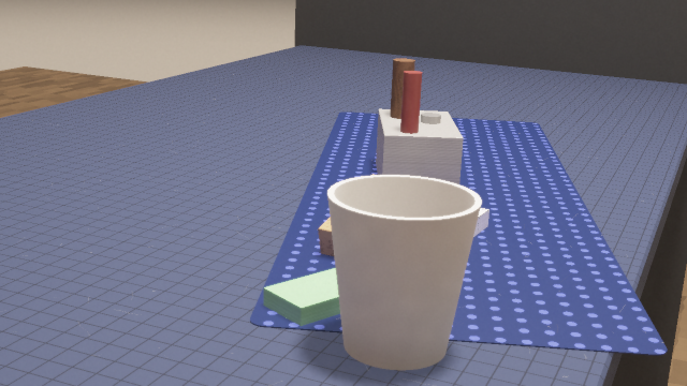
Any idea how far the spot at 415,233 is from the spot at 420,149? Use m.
0.296
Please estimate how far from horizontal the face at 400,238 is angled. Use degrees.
82
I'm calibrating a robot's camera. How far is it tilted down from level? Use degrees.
17
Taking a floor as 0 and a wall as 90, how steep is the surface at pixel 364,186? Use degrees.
82
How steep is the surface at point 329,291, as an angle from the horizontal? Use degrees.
0
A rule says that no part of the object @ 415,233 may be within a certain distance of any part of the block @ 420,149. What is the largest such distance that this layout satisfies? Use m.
0.224
